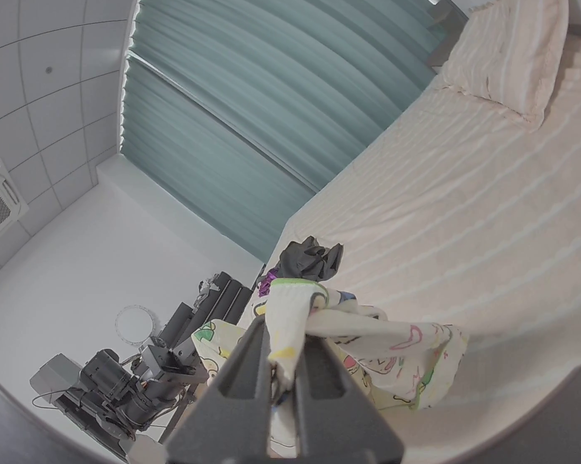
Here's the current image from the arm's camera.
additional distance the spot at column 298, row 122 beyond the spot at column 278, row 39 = 0.44 m.
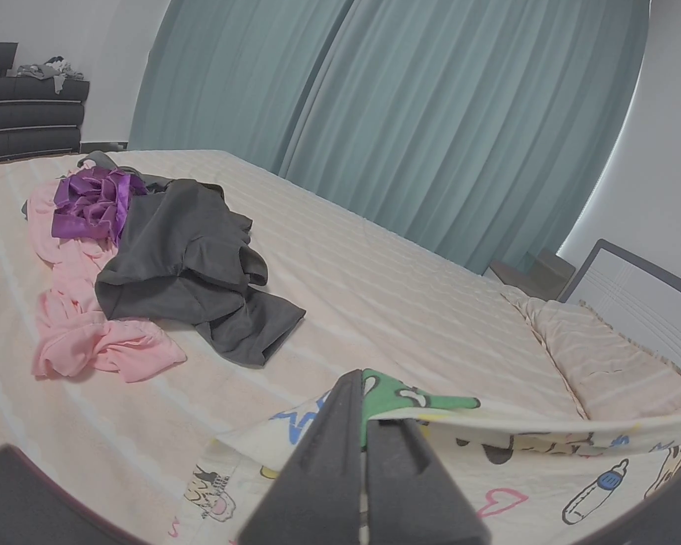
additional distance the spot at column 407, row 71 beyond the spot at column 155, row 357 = 0.84 m.
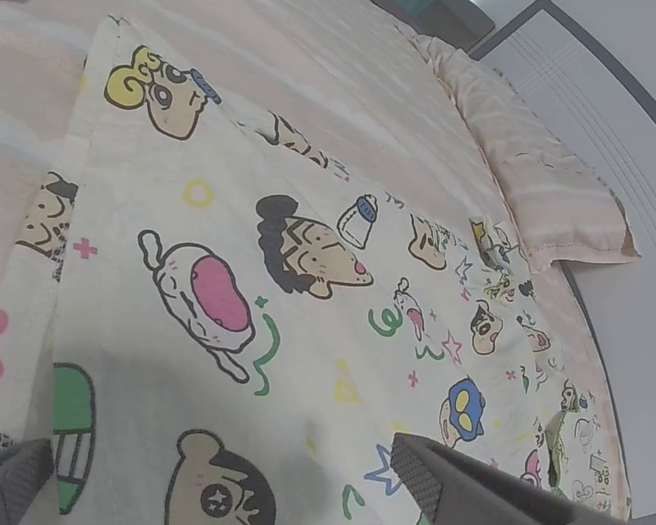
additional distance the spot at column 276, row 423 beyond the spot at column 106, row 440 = 0.04 m.
